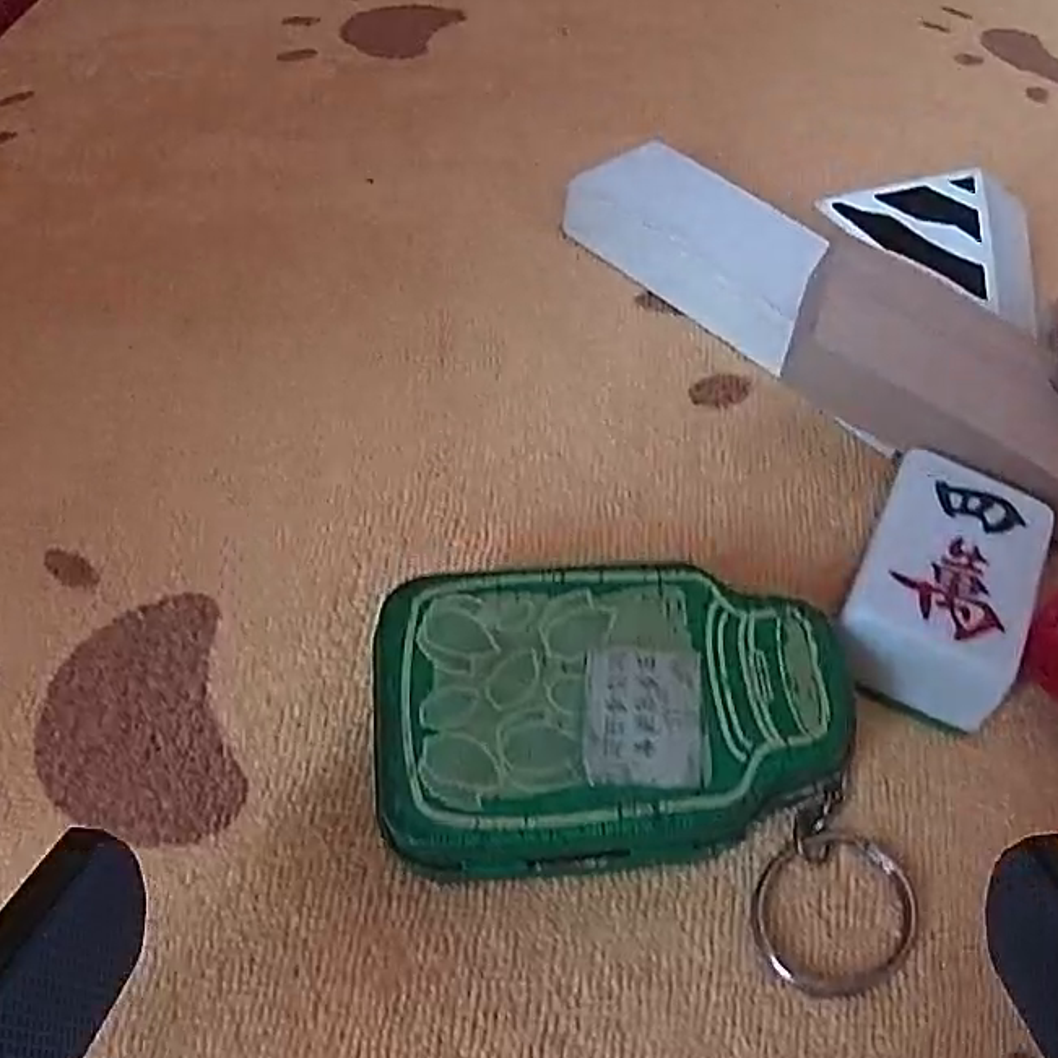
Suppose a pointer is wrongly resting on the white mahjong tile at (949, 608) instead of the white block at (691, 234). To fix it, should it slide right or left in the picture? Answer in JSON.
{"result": "left"}
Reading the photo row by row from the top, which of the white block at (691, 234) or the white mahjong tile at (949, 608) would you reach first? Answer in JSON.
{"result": "the white block"}
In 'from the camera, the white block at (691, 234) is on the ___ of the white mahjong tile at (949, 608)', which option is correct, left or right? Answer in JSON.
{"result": "left"}
